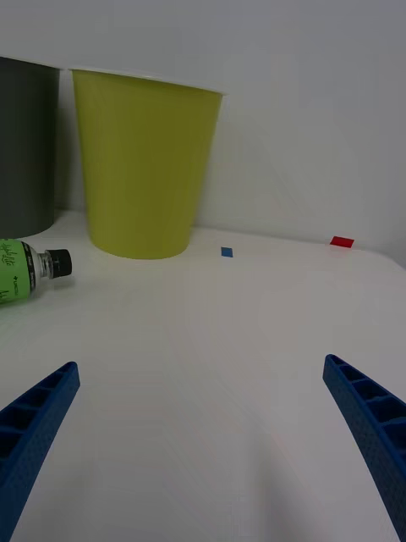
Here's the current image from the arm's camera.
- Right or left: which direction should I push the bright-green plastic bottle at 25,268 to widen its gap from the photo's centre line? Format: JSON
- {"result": "left"}
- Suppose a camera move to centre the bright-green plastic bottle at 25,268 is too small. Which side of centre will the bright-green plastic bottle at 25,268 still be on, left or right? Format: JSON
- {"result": "left"}
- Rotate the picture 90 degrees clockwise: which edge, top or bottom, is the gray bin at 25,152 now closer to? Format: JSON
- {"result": "top"}
